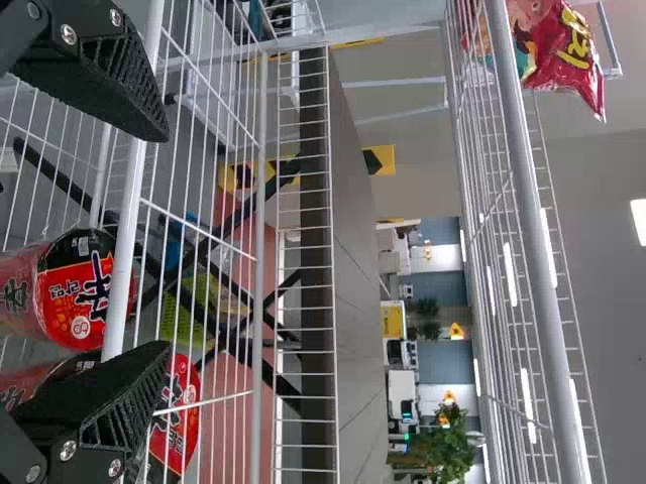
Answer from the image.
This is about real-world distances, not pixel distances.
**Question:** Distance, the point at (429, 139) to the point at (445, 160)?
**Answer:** 0.11 m

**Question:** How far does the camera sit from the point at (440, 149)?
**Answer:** 1.60 m

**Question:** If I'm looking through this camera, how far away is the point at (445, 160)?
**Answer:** 1.63 m

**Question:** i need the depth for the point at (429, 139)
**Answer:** 1.62 m

